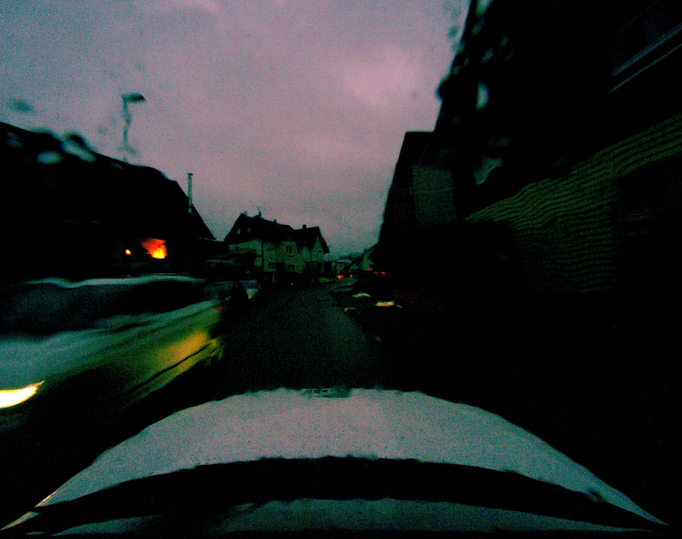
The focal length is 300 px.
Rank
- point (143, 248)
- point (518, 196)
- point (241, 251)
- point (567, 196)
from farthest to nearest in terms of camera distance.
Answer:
point (241, 251), point (143, 248), point (518, 196), point (567, 196)

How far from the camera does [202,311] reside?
14.7ft

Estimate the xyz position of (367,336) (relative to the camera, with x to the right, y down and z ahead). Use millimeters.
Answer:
(654, 1683, 7602)

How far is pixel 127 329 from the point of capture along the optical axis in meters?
3.01

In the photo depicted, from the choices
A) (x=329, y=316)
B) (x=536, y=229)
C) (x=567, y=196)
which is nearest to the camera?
(x=567, y=196)

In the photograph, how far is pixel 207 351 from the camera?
4.49 metres

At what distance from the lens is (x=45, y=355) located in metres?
2.35

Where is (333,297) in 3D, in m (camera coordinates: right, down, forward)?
(-0.63, 1.99, 21.51)

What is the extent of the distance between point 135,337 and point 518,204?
30.5 ft

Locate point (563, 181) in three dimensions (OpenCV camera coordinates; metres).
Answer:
(5.01, -1.96, 7.14)

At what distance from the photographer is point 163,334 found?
3.40 meters

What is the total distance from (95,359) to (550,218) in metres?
8.95

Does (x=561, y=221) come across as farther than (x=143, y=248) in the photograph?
No

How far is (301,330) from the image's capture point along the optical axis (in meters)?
8.74

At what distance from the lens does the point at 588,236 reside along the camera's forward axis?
6.54 meters

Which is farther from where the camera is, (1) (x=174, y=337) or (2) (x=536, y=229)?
(2) (x=536, y=229)

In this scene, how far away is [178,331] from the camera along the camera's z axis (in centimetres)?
369

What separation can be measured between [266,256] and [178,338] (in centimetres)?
4441

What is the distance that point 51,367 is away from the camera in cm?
225

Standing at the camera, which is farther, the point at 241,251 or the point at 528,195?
the point at 241,251

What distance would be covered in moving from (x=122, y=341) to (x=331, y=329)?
628 centimetres

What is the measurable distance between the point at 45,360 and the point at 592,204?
28.9ft

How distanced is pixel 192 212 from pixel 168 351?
18.7 m
